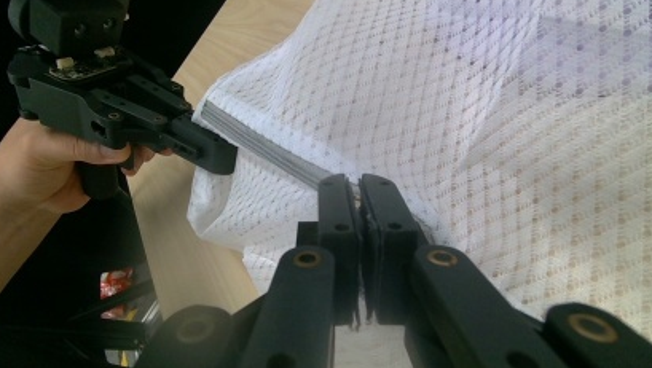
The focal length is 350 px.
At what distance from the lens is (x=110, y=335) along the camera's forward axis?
4.743ft

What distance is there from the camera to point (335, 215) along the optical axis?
0.085 meters

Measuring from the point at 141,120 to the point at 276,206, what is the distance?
7.8 cm

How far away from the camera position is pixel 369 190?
97 mm

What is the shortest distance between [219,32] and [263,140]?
0.990 feet

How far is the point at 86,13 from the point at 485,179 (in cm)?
19.0

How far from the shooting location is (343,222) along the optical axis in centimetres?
8.2

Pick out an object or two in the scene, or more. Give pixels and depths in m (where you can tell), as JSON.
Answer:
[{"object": "mesh", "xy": [502, 112]}, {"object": "zipper", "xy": [265, 148], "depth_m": 0.156}]

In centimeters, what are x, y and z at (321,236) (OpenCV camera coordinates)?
(-0.1, 1.2, 7.8)

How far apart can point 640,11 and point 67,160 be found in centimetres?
26.2

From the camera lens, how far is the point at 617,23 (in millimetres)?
115

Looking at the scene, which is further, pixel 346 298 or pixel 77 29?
pixel 77 29

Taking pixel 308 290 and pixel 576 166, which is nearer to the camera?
pixel 308 290

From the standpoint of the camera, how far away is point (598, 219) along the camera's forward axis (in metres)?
0.110

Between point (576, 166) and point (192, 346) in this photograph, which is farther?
point (576, 166)

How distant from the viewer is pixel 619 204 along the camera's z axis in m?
0.107

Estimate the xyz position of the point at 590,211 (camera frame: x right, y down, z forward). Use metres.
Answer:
(0.085, 0.009, 0.112)

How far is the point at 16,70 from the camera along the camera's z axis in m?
0.158
